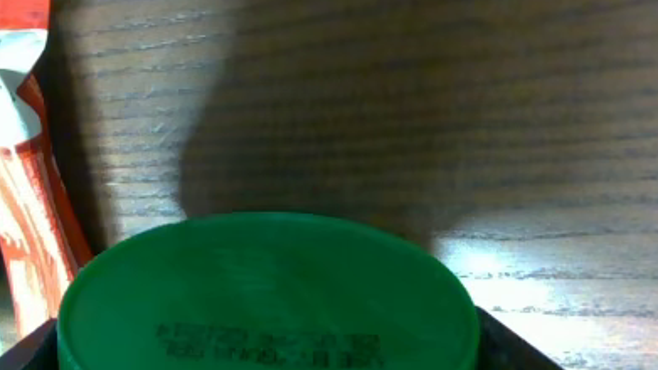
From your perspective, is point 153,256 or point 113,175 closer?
point 153,256

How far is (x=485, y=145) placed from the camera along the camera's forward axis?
4.41 inches

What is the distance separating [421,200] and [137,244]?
58mm

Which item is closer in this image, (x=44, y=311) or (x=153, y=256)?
(x=153, y=256)

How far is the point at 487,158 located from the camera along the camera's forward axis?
113mm

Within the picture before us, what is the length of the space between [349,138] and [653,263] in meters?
0.064

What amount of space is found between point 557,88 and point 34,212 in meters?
0.107

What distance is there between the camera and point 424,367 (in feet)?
0.247

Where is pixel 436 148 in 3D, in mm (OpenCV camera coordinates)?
(21, -7, 113)

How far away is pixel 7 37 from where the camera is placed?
9.8cm

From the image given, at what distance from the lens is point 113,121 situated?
119mm

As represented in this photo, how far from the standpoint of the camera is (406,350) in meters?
0.078

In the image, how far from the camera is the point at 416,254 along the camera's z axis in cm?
9.9

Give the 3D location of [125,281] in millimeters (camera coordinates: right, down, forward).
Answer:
(-33, 16, 86)

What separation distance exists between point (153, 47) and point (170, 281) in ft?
0.175

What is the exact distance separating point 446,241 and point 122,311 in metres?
0.069

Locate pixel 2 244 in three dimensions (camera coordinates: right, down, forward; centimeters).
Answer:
(-7.7, 1.4, 12.0)

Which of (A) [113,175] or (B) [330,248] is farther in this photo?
(A) [113,175]

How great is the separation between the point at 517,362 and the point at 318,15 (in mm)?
69

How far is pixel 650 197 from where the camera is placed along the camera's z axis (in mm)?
112

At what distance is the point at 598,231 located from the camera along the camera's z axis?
0.115 metres
